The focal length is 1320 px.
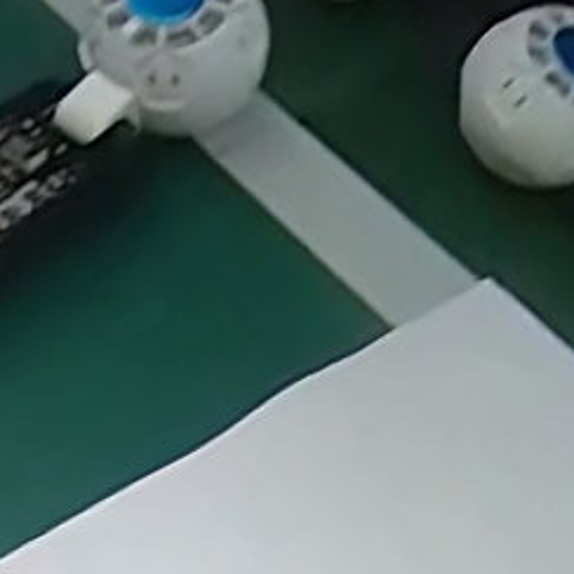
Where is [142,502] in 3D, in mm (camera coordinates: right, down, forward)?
(-42, 62, 379)

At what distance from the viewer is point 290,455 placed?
0.399 metres

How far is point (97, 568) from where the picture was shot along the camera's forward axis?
1.230 feet

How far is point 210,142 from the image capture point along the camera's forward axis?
1.576 feet

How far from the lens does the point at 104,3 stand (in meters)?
0.440

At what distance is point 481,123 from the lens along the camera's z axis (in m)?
0.475

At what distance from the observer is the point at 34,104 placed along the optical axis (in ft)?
1.430

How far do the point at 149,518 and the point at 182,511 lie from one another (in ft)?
0.034

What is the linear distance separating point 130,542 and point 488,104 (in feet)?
0.668

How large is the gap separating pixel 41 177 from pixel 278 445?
0.113 metres

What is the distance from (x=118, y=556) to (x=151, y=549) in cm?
1.0

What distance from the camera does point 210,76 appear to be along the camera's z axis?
446 millimetres

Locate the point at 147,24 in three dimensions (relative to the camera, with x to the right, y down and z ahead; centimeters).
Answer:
(-4.7, -8.8, 43.8)

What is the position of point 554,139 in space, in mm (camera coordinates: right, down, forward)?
(93, -52, 471)

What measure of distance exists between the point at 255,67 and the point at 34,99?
0.079 m

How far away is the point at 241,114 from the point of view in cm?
47.7

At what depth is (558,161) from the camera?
0.479 m
